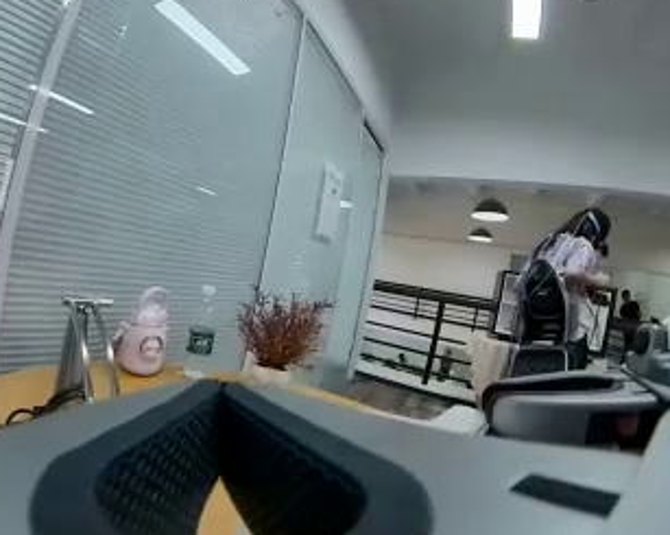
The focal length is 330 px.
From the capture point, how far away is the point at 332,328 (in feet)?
8.557

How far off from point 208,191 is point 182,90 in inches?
13.79

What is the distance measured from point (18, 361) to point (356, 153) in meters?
2.407

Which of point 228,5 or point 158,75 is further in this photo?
point 228,5

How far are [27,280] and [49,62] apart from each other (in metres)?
0.519

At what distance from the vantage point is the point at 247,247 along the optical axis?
1320 millimetres

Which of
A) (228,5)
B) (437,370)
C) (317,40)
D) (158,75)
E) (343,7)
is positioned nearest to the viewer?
(158,75)

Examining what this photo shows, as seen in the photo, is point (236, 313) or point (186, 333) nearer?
point (186, 333)

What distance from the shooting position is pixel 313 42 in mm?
1594

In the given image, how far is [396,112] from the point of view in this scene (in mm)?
3504

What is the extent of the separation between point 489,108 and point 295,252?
2.833 metres

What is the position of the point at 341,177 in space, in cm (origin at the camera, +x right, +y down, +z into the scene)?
(5.9, -59.4, 220.7)

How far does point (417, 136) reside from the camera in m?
3.452

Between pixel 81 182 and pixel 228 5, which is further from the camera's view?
pixel 228 5

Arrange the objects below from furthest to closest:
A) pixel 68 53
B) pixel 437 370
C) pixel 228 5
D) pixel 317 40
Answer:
1. pixel 437 370
2. pixel 317 40
3. pixel 228 5
4. pixel 68 53

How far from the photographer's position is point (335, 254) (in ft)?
7.641

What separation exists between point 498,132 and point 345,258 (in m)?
2.128

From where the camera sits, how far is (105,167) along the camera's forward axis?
658mm

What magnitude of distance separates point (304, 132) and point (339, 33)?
3.030 feet

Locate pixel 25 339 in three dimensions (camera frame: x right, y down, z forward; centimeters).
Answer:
(-69.4, 19.9, 53.9)

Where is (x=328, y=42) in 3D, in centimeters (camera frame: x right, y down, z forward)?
(3.7, -130.2, 171.3)

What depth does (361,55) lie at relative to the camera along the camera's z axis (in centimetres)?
236.6

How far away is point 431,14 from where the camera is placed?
8.666 ft
